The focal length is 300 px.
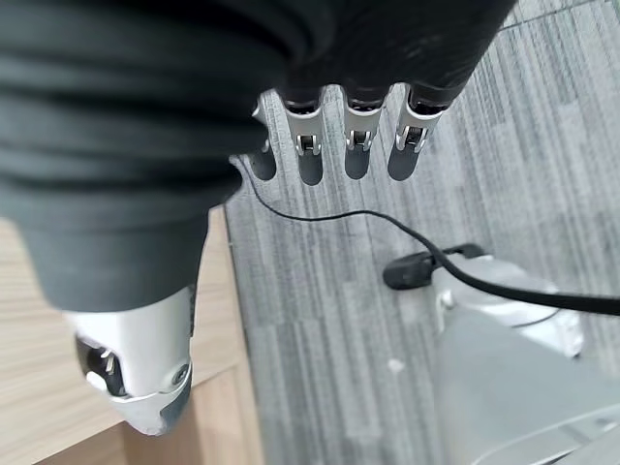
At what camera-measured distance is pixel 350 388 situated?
2.110 feet

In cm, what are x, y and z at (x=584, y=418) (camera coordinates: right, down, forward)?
(16.7, 9.8, 17.2)

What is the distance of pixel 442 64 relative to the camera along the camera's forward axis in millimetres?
75

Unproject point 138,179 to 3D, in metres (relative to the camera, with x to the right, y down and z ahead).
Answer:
(-0.025, -0.011, 0.050)

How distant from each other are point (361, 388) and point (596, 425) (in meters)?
0.51

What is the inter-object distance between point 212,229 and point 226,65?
0.66 metres

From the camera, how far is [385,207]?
0.63m

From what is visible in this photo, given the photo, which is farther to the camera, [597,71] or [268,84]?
[597,71]

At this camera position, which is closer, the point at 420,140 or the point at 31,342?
the point at 420,140

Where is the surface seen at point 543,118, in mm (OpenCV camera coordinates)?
(450, -231, 550)

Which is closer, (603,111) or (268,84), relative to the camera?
(268,84)

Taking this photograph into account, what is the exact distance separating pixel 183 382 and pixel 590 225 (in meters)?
0.70

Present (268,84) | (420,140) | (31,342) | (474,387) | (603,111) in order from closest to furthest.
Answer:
1. (268,84)
2. (420,140)
3. (474,387)
4. (31,342)
5. (603,111)

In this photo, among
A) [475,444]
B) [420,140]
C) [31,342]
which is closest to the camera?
[420,140]

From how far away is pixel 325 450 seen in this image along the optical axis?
654 millimetres

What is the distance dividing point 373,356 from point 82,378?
0.50 metres

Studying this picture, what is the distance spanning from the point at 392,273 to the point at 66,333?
0.52 metres

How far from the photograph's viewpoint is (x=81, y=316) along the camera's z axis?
0.06 metres

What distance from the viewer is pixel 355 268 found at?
64.7 centimetres

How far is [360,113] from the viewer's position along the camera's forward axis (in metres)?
0.13

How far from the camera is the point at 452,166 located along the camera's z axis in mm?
593

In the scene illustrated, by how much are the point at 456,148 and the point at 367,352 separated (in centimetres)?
43.9

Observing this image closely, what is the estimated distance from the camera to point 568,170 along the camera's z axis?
1.762 ft
